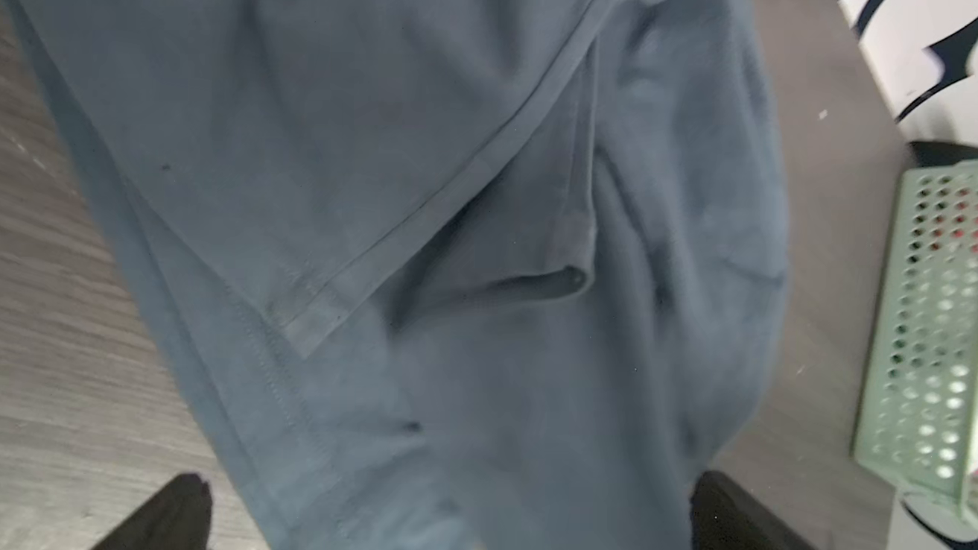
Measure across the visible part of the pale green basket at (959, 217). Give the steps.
Actual span ≈ 32.0 cm
Edge pixels: (931, 501), (959, 163)
Apparent span = √((959 - 931)² + (501 - 163)²) = 339 px
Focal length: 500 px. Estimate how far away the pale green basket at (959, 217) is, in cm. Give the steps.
Distance from the camera = focal length × actual span / apparent span = 500 × 32.0 / 339 = 47.2 cm
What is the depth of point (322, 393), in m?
0.187
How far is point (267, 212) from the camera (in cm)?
17.3
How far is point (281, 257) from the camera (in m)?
0.176
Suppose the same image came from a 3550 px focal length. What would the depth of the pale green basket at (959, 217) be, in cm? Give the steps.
Distance from the camera = focal length × actual span / apparent span = 3550 × 32.0 / 339 = 335.1 cm
